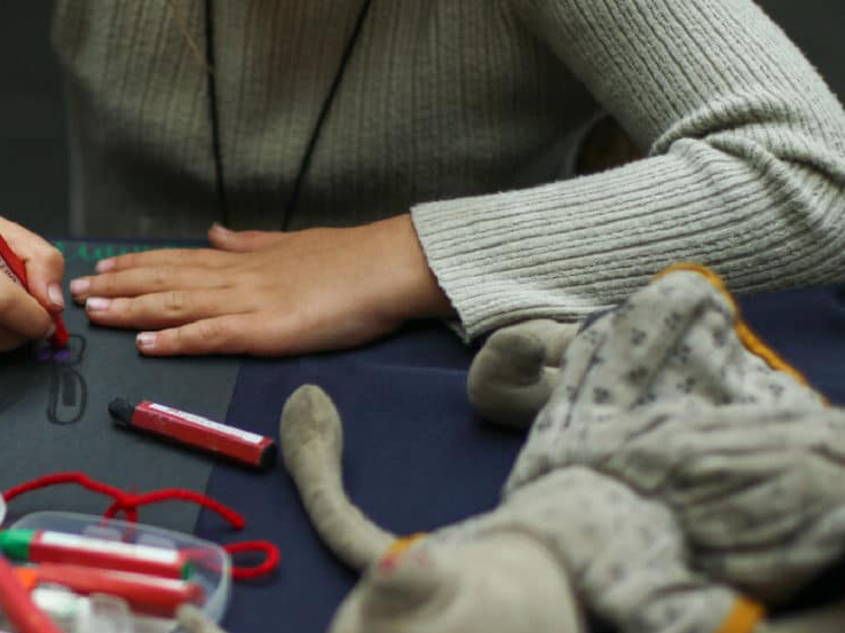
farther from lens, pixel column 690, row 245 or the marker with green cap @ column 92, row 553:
pixel column 690, row 245
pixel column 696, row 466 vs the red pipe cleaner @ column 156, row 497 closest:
pixel column 696, row 466
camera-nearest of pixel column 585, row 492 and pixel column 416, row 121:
pixel column 585, row 492
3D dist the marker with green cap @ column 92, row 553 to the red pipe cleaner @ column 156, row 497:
2.4 inches
